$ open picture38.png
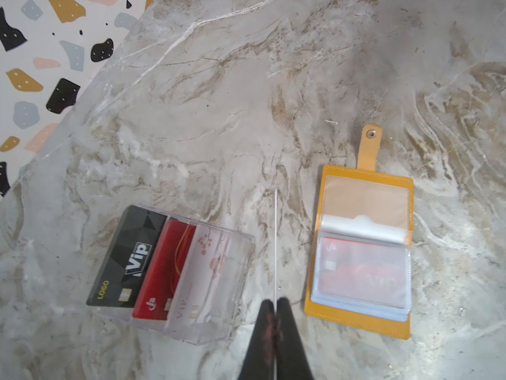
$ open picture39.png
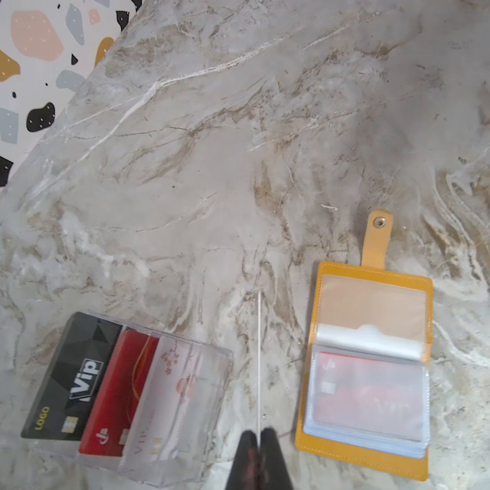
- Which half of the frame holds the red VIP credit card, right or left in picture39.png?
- left
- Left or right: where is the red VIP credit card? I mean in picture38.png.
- left
